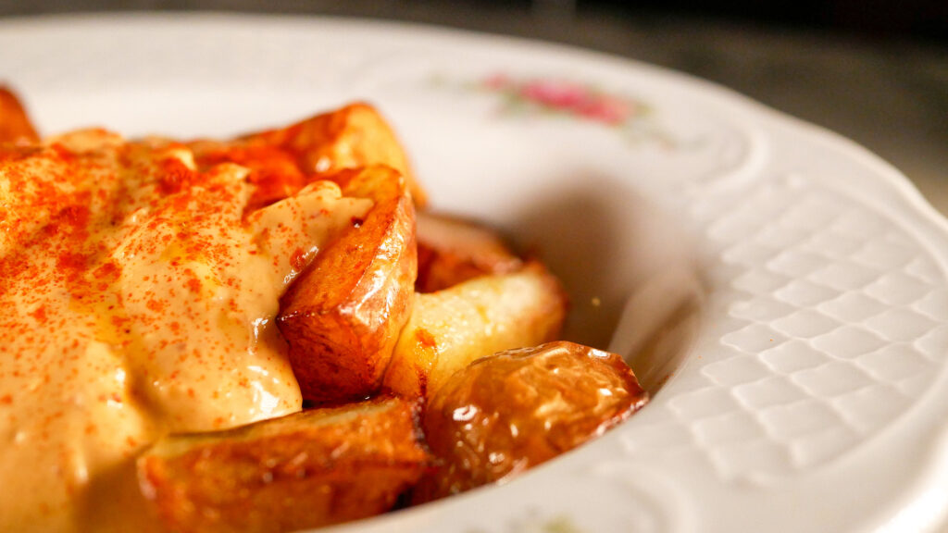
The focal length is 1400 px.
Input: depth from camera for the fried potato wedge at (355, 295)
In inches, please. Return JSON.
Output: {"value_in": 8.3}
